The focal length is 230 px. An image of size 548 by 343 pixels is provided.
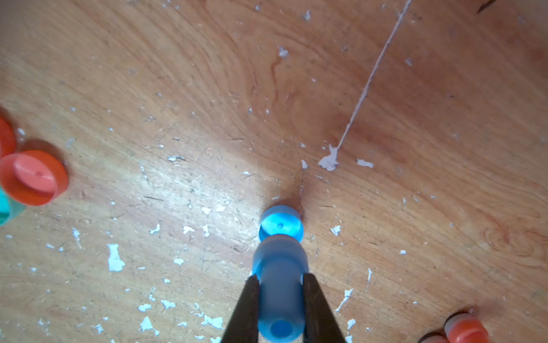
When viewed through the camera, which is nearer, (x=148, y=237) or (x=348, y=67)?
(x=348, y=67)

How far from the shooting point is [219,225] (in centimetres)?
13.9

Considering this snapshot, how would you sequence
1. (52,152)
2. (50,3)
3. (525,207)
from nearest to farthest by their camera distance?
(50,3)
(52,152)
(525,207)

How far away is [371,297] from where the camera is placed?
0.17 meters

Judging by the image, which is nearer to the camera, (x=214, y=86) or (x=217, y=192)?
(x=214, y=86)

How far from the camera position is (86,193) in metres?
0.13

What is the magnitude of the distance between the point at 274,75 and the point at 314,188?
6.2cm

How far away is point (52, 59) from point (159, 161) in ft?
0.20

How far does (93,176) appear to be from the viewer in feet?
0.41

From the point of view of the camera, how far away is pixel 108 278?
0.492 ft

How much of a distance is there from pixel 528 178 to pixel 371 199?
0.10 meters

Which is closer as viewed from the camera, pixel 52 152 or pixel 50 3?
pixel 50 3

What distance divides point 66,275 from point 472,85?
255 mm

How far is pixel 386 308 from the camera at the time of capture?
170 mm

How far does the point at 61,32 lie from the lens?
0.329 ft

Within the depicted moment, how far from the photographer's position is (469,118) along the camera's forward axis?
120 millimetres

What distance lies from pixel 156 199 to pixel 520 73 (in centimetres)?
20.6

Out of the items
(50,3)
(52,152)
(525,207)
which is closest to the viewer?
(50,3)

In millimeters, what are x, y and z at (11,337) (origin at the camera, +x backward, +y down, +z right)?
(-165, 103, -175)

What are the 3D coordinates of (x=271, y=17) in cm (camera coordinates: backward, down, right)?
(-10.0, -6.6, -0.1)

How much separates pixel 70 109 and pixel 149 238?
0.246 feet

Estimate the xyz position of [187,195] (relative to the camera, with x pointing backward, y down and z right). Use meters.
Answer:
(-0.131, 0.012, -0.048)

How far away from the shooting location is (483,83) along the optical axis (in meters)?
0.11
